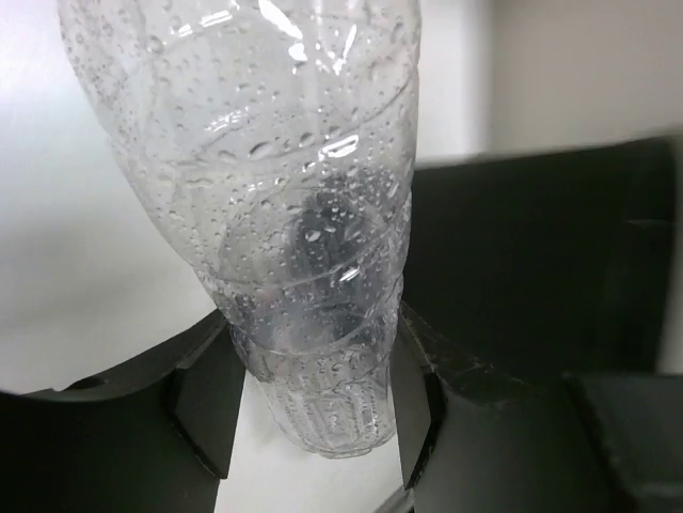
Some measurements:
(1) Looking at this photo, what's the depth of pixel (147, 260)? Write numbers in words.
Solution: Thirty centimetres.
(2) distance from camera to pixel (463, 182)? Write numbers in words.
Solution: Twenty-nine centimetres.
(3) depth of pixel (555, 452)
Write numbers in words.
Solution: Four centimetres.
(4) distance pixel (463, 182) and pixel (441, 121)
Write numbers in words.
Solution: Twenty-nine centimetres.
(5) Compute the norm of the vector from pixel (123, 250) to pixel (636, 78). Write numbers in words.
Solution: Sixty centimetres.
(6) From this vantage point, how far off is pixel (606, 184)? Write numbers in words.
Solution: Twenty-two centimetres.
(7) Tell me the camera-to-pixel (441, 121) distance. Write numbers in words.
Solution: Fifty-four centimetres.
